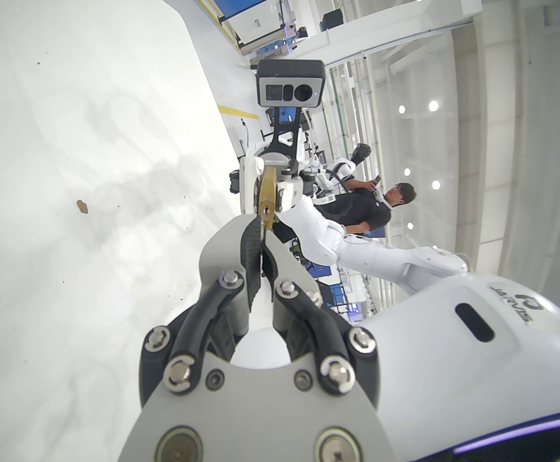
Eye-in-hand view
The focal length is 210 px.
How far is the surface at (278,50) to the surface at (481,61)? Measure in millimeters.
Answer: 3759 mm
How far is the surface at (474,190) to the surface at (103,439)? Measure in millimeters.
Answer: 5564 mm
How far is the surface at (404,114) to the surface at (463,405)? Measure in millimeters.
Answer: 5804 mm
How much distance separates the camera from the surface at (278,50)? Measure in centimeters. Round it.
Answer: 449 cm
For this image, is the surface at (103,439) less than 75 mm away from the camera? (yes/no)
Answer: No
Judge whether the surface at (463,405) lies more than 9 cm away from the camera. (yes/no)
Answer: Yes
